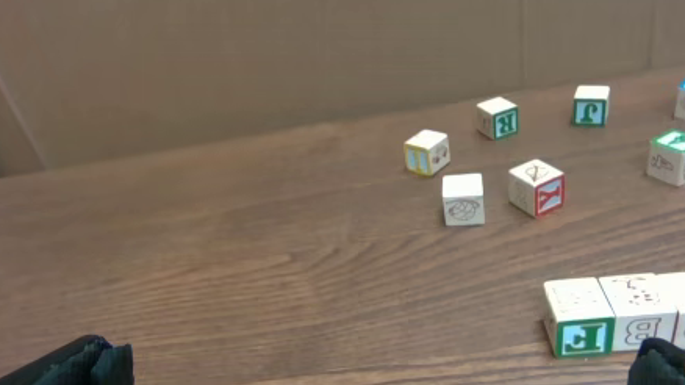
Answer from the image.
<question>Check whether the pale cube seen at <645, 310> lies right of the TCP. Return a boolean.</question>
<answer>true</answer>
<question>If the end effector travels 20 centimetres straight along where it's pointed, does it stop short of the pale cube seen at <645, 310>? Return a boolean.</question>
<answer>false</answer>
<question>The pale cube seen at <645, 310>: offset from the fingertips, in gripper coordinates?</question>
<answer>14.8 centimetres right / 10.0 centimetres down / 13.5 centimetres forward</answer>
